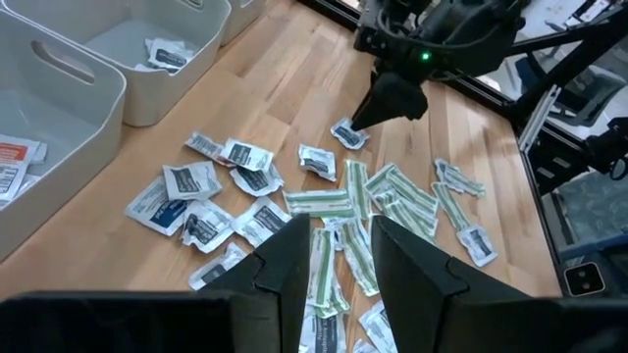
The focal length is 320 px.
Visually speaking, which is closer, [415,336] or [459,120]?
[415,336]

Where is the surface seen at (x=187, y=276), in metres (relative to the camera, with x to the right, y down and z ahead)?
(-0.108, 0.082, 0.267)

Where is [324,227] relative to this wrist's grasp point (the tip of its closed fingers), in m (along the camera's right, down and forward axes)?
(-0.001, 0.035, 0.242)

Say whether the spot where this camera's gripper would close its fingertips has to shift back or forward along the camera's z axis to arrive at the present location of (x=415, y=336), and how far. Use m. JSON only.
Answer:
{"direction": "back", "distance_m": 0.036}

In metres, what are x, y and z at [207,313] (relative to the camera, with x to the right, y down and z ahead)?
(-0.012, 0.014, 0.034)

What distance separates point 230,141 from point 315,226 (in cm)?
14.0

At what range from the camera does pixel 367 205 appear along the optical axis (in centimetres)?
39.4

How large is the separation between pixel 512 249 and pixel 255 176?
386 mm

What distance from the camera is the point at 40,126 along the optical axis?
0.955ft

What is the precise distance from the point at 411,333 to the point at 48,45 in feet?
1.131

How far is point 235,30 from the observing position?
1.597ft

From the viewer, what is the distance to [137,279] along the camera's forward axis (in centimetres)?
25.1

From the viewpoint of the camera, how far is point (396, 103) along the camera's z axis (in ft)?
1.183

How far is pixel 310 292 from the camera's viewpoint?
29.8 centimetres

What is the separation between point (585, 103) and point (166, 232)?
275.2cm

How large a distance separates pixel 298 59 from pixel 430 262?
52.1 cm

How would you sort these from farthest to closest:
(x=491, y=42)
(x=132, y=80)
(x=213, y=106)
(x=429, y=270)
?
(x=213, y=106) → (x=491, y=42) → (x=132, y=80) → (x=429, y=270)

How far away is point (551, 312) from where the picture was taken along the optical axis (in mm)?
37

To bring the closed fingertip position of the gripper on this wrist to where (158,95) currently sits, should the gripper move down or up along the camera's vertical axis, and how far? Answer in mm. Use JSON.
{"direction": "up", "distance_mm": 102}

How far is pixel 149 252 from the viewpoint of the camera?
26.7 centimetres

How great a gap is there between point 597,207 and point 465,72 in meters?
2.555

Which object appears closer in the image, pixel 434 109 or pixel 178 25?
pixel 178 25

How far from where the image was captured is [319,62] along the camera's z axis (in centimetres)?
55.9

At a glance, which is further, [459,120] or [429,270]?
[459,120]

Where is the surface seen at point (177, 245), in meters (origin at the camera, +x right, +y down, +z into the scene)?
(-0.122, 0.059, 0.278)

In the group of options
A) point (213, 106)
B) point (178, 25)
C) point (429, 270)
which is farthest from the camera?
point (178, 25)

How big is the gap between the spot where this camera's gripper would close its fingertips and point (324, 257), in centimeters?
22.6
